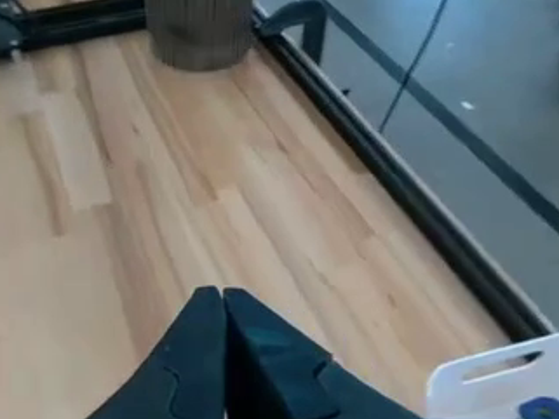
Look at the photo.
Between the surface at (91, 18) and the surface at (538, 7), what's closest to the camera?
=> The surface at (91, 18).
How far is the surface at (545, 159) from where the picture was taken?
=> 208.9 cm.
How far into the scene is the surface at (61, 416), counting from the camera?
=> 37.9 cm.
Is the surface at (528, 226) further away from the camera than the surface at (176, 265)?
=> Yes.
